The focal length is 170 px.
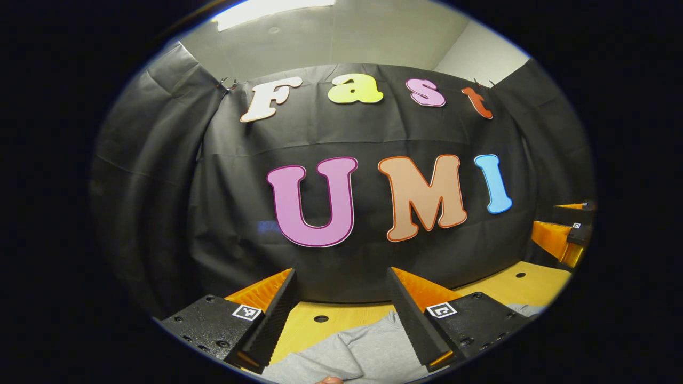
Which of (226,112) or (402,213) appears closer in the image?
(402,213)

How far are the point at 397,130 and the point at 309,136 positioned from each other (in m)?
0.345

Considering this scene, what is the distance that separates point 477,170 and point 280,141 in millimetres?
827

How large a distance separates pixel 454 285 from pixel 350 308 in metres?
0.426

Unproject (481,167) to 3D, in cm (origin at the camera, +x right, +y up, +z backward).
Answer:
(60.4, 13.1, -54.3)

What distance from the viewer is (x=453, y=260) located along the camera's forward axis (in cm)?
48.8

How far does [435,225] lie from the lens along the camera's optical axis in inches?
20.73

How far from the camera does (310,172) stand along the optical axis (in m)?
0.588

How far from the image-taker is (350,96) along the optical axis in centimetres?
64.8

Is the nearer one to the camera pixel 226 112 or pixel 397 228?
pixel 397 228

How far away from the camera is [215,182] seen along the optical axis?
1.874 ft

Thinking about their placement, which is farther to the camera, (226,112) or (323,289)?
(226,112)

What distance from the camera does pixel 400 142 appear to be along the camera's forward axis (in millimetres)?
586

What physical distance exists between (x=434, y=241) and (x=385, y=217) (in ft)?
0.710

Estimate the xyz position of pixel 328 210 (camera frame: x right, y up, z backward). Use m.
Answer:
(-0.040, -0.062, -0.566)

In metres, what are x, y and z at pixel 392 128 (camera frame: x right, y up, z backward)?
(0.200, 0.291, -0.600)

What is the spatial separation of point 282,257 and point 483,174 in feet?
2.947

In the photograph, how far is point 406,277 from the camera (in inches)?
4.69

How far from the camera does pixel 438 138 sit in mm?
581

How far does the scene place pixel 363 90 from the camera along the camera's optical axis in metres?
0.649

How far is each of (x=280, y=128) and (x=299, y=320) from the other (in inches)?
33.93
